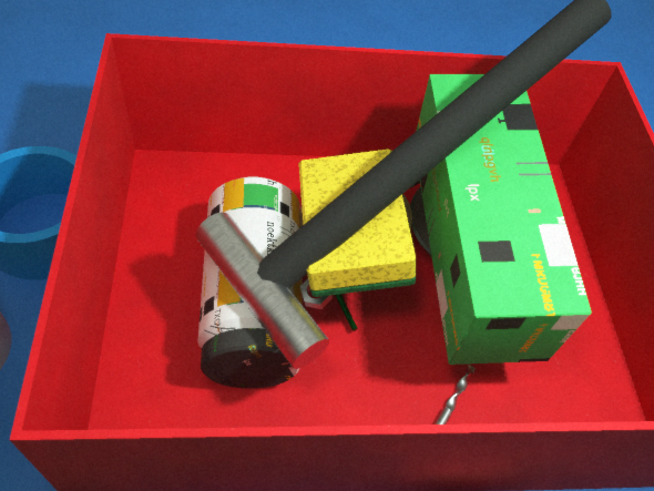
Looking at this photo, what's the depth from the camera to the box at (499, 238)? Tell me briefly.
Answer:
Depth: 386 mm.
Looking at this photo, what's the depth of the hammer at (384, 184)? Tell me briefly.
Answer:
Depth: 390 mm.
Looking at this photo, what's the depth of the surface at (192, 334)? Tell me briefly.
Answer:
Depth: 465 mm.
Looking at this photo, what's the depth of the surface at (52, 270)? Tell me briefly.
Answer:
Depth: 351 mm.
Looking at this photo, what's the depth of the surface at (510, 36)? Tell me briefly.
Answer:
Depth: 719 mm.
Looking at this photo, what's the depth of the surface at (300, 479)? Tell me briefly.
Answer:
Depth: 376 mm.
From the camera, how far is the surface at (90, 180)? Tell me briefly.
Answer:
Looks like 415 mm.
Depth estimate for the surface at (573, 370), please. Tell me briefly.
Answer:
The surface at (573, 370) sits about 479 mm away.
